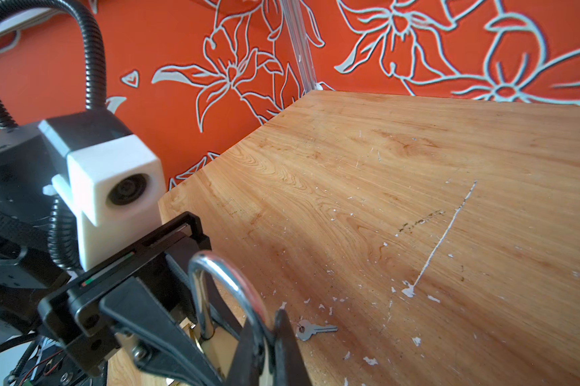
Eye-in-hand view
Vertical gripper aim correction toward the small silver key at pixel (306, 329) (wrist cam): down
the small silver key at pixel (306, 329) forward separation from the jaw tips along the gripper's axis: 9.5 cm
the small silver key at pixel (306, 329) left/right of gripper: right
